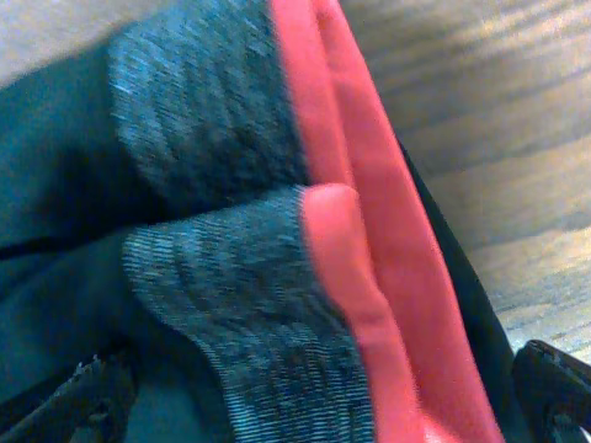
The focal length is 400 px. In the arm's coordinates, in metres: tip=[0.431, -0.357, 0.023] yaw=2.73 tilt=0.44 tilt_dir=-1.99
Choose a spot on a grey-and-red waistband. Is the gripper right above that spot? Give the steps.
Grey-and-red waistband: at (239, 283)
Spot straight below the gripper: (325, 363)
Error right in the image ≈ -0.018 m
Error up in the image ≈ 0.021 m
Image right, in the arm's axes = (cos(yaw), sin(yaw)) = (cos(2.73), sin(2.73)) = (-0.916, 0.400)
Image up, in the arm's axes = (-sin(yaw), cos(yaw)) = (-0.400, -0.916)
Move = error right * image right + error up * image up = -0.018 * (-0.916, 0.400) + 0.021 * (-0.400, -0.916) = (0.008, -0.026) m
New position = tip + move = (0.431, -0.357) + (0.008, -0.026) = (0.439, -0.383) m
Length of the move = sqrt(0.008^2 + (-0.026)^2) = 0.027 m
Lined up (within 0.02 m)? 0.027 >= 0.02, so no
